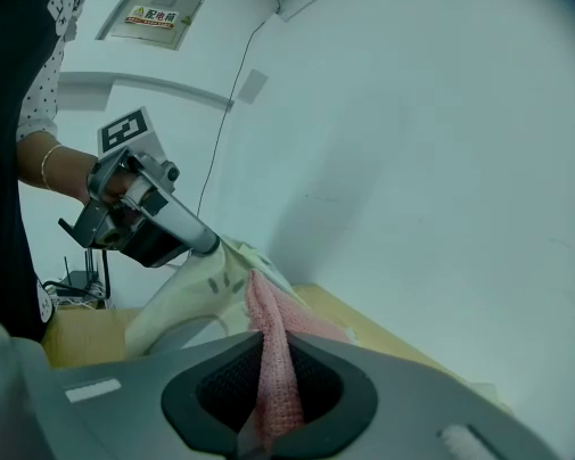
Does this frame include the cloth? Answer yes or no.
yes
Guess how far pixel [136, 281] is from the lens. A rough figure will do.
0.79 metres
